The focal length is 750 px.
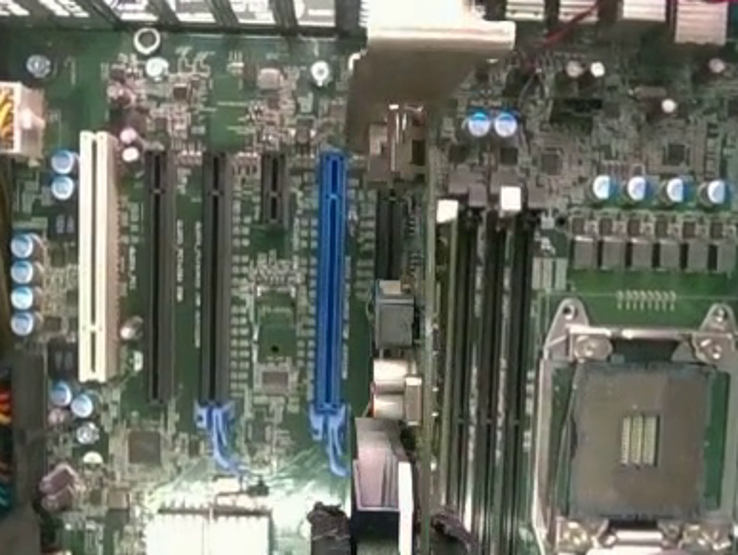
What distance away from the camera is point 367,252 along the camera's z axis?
0.890 feet

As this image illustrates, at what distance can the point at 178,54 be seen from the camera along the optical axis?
0.876 feet

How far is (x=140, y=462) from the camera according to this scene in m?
0.271

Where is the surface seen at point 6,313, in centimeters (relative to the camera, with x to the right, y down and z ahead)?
(-13.1, 1.3, 26.6)

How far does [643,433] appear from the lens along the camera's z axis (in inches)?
10.94

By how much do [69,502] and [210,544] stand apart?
0.054m

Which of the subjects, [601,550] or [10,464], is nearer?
[10,464]

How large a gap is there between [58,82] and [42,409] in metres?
0.116

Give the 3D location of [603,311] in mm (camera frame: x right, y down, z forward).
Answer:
(86, 13, 276)

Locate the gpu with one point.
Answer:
(391, 411)

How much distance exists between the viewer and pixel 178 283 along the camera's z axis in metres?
0.269

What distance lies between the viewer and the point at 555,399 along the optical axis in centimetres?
27.6

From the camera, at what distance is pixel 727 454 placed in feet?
0.918

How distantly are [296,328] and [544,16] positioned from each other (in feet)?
0.451

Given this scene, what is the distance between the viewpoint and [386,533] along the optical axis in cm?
13.3

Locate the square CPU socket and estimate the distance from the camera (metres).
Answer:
(639, 439), 0.278 metres

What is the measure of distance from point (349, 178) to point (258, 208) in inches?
1.36
